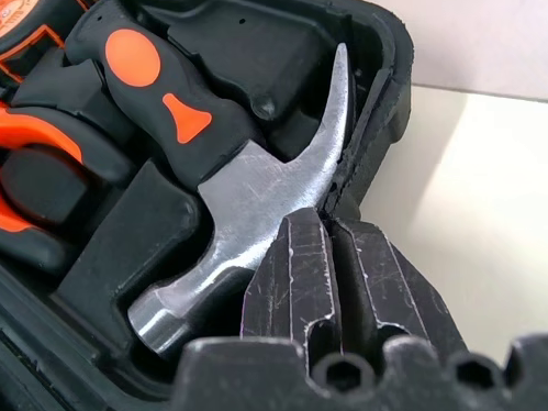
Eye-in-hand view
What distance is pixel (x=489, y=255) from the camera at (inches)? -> 4.6 inches
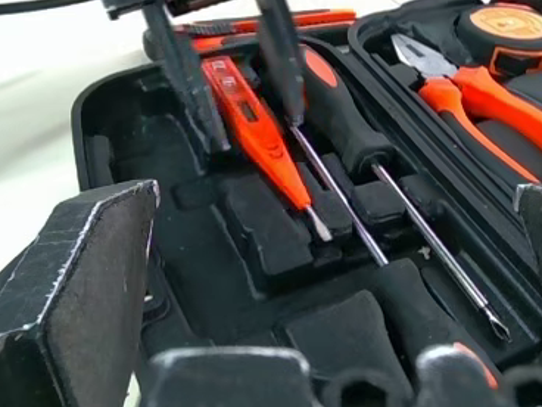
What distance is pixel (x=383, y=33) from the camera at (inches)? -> 13.1 inches
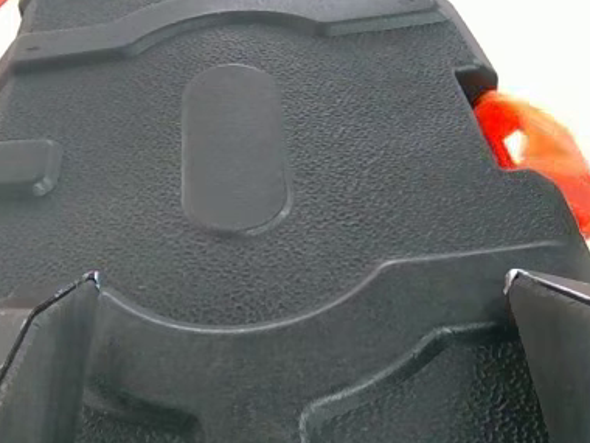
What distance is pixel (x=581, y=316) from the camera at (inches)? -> 3.2 inches
